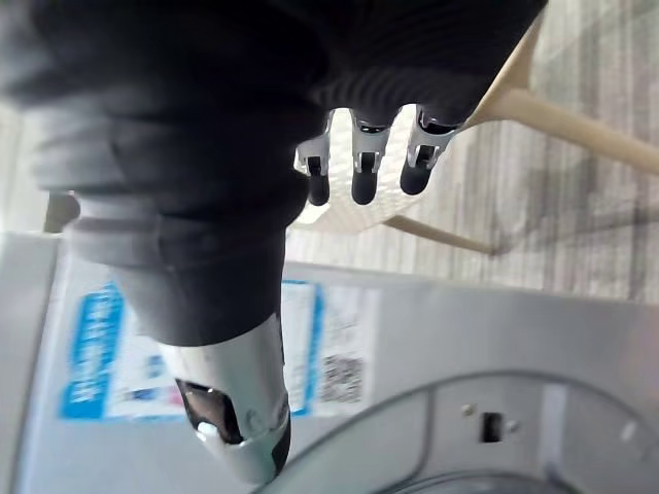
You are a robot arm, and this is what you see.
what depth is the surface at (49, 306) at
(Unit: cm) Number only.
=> 13.7
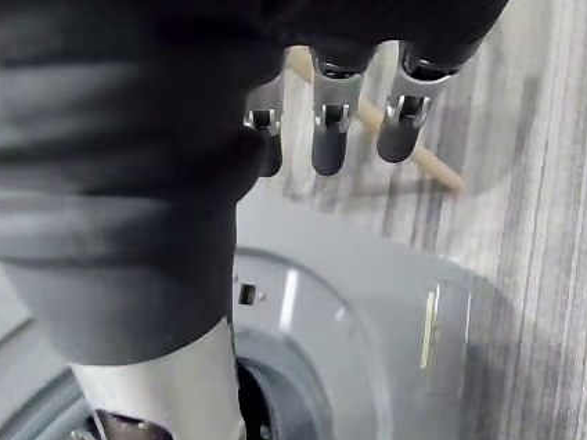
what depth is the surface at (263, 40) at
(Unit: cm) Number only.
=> 5.6
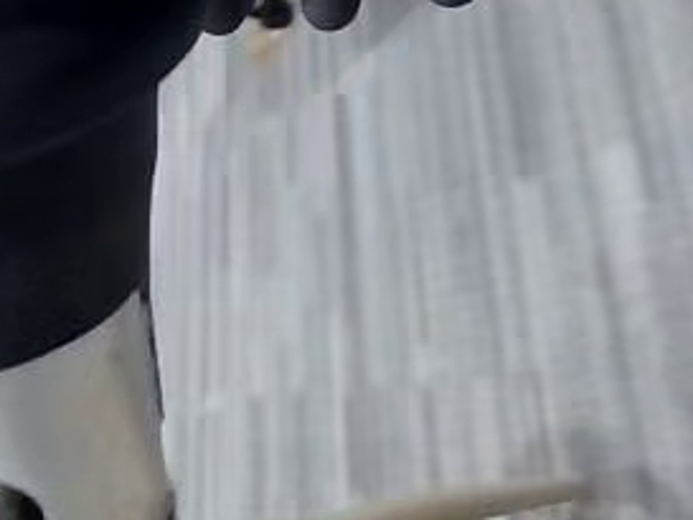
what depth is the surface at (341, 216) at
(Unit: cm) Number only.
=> 112.8
